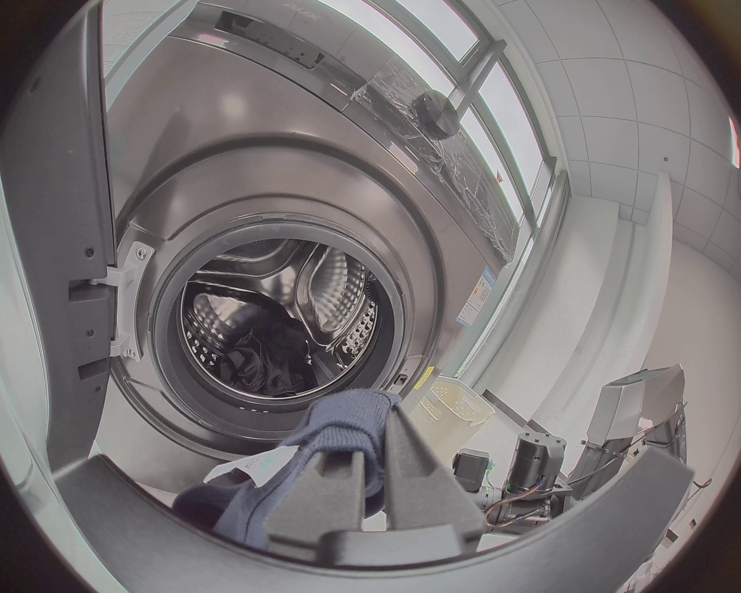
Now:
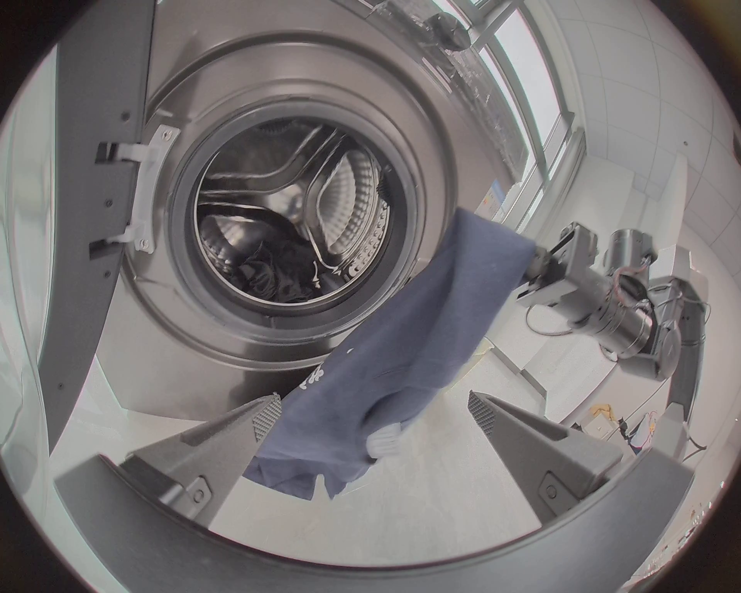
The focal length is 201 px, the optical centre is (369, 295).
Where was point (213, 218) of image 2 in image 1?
[205, 296]
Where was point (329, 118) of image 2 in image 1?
[308, 238]
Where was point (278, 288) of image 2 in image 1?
[267, 380]
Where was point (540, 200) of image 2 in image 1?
[531, 248]
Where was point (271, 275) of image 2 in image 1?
[259, 366]
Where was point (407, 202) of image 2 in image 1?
[393, 310]
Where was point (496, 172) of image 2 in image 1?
[486, 260]
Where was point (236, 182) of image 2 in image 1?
[226, 264]
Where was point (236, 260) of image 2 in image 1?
[228, 340]
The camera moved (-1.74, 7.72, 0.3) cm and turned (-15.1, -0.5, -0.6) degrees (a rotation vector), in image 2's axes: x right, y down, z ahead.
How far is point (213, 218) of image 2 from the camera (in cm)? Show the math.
In image 1: (205, 296)
Lens distortion: too large to triangulate
Estimated depth ~ 38.3 cm
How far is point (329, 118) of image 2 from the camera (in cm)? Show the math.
In image 1: (308, 238)
Lens distortion: too large to triangulate
Estimated depth ~ 15.8 cm
